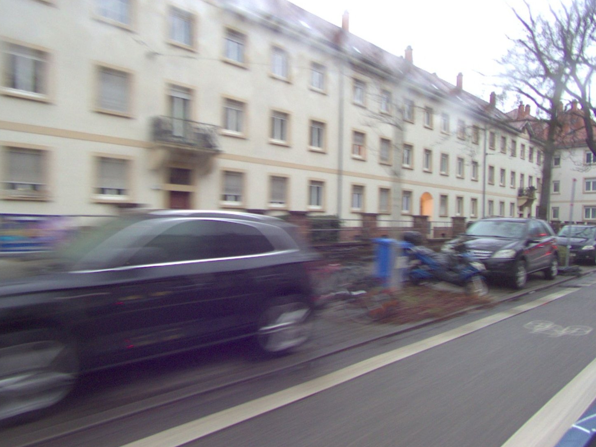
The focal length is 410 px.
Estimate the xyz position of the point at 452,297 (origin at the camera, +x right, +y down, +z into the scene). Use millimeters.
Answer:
(3114, 1450, 8623)

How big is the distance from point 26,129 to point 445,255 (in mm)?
12325

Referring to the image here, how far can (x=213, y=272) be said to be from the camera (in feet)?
13.3

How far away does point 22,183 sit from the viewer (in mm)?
11865

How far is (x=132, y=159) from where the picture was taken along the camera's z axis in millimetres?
14266

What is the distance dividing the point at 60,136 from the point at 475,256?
12695 millimetres

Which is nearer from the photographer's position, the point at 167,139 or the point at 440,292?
the point at 440,292

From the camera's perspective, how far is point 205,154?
16233mm

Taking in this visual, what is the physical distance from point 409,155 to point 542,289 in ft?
62.7

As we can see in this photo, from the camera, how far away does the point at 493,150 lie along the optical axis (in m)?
38.1

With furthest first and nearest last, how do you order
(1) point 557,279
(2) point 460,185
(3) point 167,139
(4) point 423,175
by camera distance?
(2) point 460,185 → (4) point 423,175 → (3) point 167,139 → (1) point 557,279

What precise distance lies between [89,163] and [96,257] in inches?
445

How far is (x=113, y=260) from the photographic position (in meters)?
3.41

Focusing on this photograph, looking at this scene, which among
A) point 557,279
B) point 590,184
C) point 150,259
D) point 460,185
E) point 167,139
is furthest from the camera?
point 590,184

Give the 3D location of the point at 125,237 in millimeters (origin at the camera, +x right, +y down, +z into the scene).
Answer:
(-1605, 124, 3651)

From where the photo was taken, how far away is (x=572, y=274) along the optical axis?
13.5 m

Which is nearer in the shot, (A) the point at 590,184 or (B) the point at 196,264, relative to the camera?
(B) the point at 196,264

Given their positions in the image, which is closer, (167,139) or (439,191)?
(167,139)

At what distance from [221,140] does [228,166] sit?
3.53 ft

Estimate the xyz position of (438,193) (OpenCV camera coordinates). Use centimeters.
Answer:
(1011, -212, 3078)

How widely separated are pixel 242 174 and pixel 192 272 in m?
14.5

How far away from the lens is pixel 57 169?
12.5m

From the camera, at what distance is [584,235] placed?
17.7m
